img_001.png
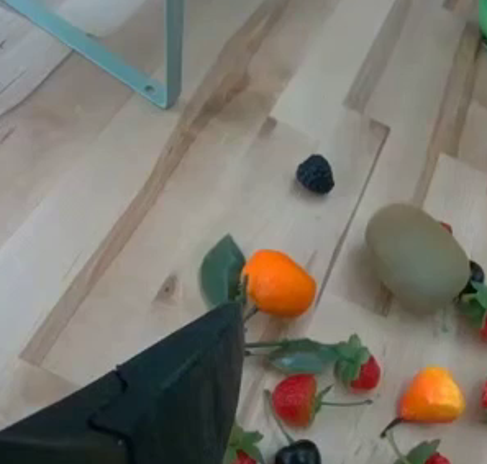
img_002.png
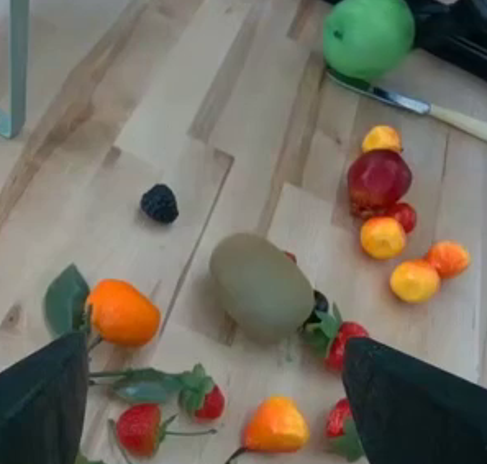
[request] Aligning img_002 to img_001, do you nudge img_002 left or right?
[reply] right
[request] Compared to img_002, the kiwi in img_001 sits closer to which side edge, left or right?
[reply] right
